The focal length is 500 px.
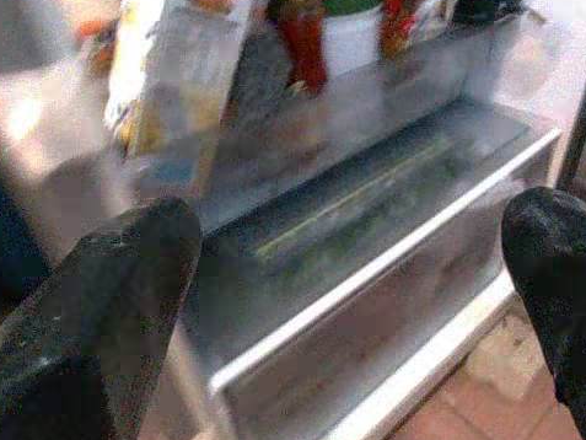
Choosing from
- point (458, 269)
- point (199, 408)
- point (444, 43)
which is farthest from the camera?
point (458, 269)

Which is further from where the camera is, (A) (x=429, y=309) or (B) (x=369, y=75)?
(A) (x=429, y=309)

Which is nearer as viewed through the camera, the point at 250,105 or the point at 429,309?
the point at 250,105

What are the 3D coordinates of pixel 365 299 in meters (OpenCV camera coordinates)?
(0.070, 0.076, 0.479)

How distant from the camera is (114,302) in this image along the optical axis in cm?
6.6

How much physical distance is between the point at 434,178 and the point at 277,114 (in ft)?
0.702

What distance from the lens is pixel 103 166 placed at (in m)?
0.219

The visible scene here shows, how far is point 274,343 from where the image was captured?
41.0 cm

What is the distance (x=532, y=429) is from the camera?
733 mm

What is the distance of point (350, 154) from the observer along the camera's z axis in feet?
1.860

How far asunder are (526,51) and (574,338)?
597 millimetres

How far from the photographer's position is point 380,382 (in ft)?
2.165

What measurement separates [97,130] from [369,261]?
12.35 inches

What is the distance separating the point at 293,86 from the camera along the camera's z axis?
18.22 inches

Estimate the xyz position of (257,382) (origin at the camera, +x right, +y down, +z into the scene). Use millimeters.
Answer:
(-29, 136, 423)

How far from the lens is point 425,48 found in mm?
549

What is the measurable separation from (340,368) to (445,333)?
23.9cm

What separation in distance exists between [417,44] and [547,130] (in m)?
0.209

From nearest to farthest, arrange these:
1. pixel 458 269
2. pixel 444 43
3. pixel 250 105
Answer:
1. pixel 250 105
2. pixel 444 43
3. pixel 458 269

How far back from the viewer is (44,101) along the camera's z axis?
0.190m

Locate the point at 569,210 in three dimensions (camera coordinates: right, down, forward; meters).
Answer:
(0.049, -0.002, 0.084)

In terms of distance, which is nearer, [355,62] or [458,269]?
[355,62]

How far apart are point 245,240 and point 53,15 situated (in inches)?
12.69
